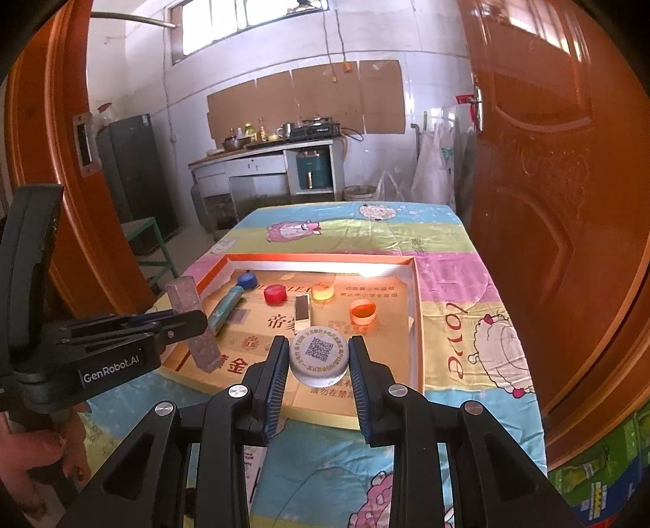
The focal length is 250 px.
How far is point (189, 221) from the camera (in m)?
2.661
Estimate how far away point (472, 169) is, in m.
1.236
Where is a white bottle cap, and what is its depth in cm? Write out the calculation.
Position in the image: (319, 362)
Opposite edges: (319, 325), (319, 388)
Size in the image = 388 - 325 = 63 px
Actual size: about 3.1 cm
Distance from the camera = focal length * actual size / size in the image = 250 * 3.1 / 63 = 12.3 cm
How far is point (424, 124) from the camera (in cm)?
162.2
